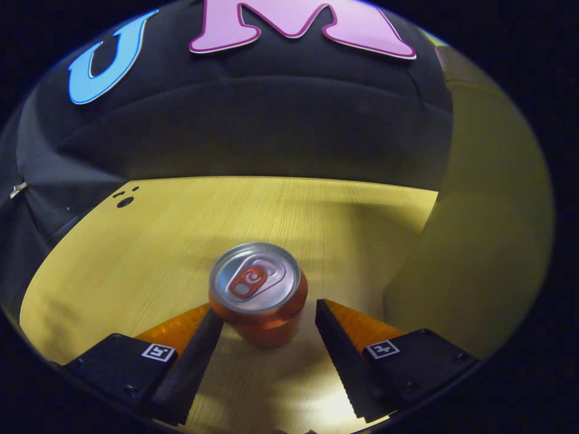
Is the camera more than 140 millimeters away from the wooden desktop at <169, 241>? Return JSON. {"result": true}
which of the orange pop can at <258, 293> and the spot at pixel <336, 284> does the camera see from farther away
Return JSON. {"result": "spot at pixel <336, 284>"}
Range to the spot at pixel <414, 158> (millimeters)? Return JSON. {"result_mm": 332}
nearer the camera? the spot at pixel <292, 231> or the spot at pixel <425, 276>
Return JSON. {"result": "spot at pixel <425, 276>"}
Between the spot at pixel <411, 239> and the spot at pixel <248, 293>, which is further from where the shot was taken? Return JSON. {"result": "spot at pixel <411, 239>"}
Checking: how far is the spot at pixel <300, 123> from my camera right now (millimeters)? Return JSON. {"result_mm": 310}
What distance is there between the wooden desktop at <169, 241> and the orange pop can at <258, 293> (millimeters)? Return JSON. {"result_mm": 254}
